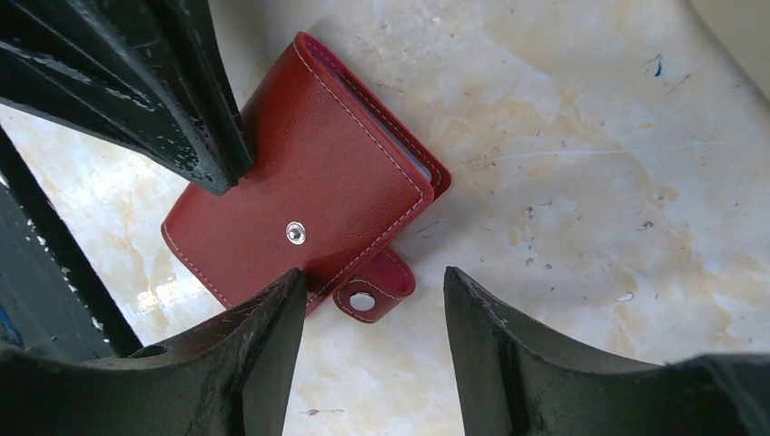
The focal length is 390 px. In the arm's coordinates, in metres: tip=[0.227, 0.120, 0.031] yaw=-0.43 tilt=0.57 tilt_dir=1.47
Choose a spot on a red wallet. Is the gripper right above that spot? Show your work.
Red wallet: pixel (346, 177)
Where the gripper would land: (375, 273)
Error right in the picture ≈ -0.009 m
Error up in the picture ≈ 0.039 m
Picture right, in the arm's axes = (cos(yaw), sin(yaw)) = (cos(-0.43), sin(-0.43)) = (0.909, -0.417)
Picture up, in the arm's axes = (-sin(yaw), cos(yaw)) = (0.417, 0.909)
Move = error right * picture right + error up * picture up = -0.009 * (0.909, -0.417) + 0.039 * (0.417, 0.909) = (0.008, 0.039) m
New position = tip + move = (0.227, 0.120) + (0.008, 0.039) = (0.235, 0.159) m
Length of the move = sqrt(0.008^2 + 0.039^2) = 0.040 m
Lined up (within 0.02 m)? 0.040 >= 0.02, so no
